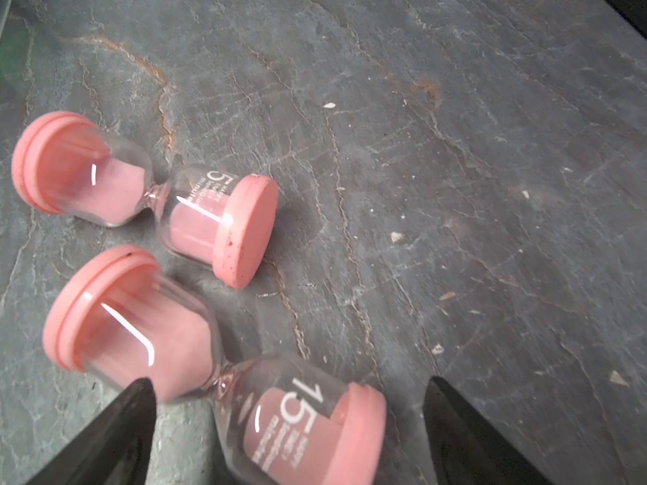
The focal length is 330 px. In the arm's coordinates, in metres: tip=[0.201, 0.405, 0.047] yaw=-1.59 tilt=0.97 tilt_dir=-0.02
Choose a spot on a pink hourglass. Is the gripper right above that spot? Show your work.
Pink hourglass: at (82, 172)
Where the gripper would land: (292, 406)
Error right in the image ≈ -0.090 m
Error up in the image ≈ 0.081 m
Image right, in the arm's axes = (cos(yaw), sin(yaw)) = (cos(-1.59), sin(-1.59)) = (-0.019, -1.000)
Image up, in the arm's axes = (-sin(yaw), cos(yaw)) = (1.000, -0.019)
Move = error right × image right + error up × image up = -0.090 × (-0.019, -1.000) + 0.081 × (1.000, -0.019) = (0.083, 0.088) m
New position = tip + move = (0.201, 0.405) + (0.083, 0.088) = (0.284, 0.493) m
Length of the move = √(0.083² + 0.088²) = 0.121 m
Lined up (within 0.02 m)? 0.121 ≥ 0.02, so no
